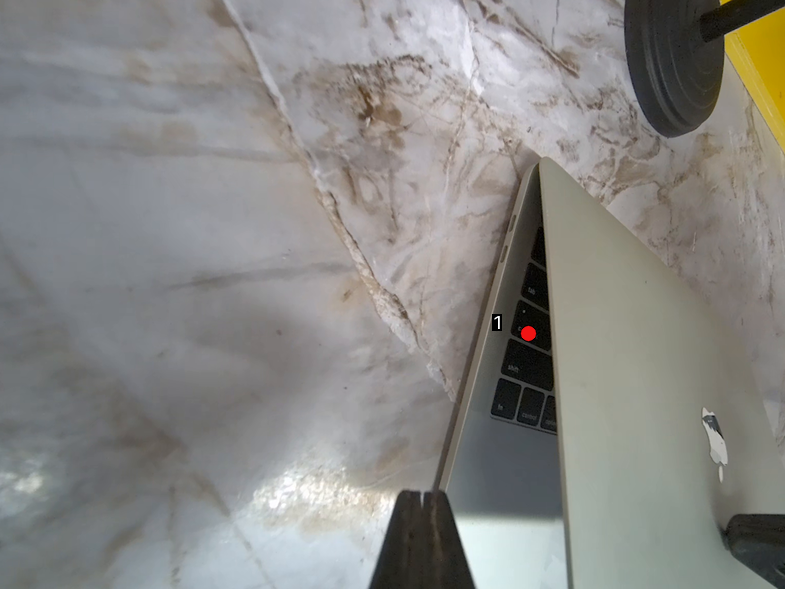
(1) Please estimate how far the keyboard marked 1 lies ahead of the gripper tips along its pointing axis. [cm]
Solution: 9.0cm
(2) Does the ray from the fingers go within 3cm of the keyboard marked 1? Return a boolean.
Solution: false
